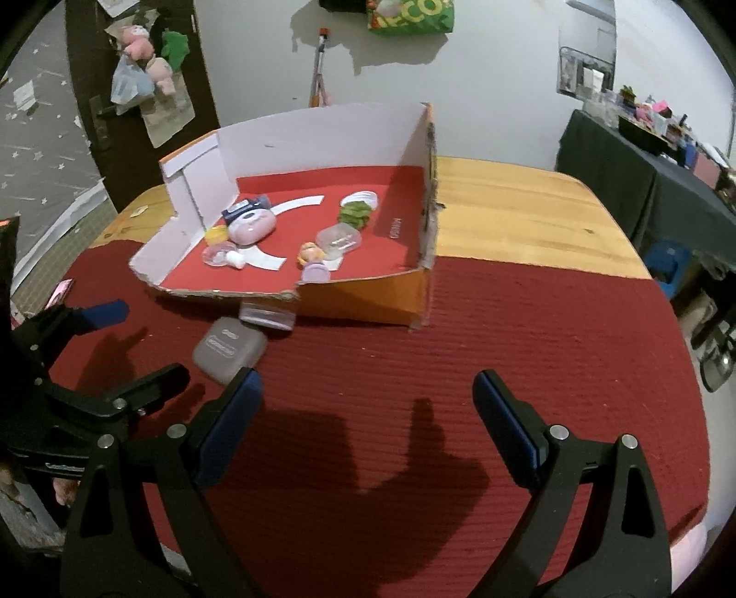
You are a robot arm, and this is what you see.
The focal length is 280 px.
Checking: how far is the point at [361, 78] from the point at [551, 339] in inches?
51.2 in.

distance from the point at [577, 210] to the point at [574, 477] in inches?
14.5 in.

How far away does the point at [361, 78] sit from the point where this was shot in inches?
39.3 in.

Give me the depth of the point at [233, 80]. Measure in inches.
42.6 in.

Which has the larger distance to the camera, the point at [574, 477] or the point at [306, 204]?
The point at [306, 204].

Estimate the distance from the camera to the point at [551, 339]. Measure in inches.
6.7 in.

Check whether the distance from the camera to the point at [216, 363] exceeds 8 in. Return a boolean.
False

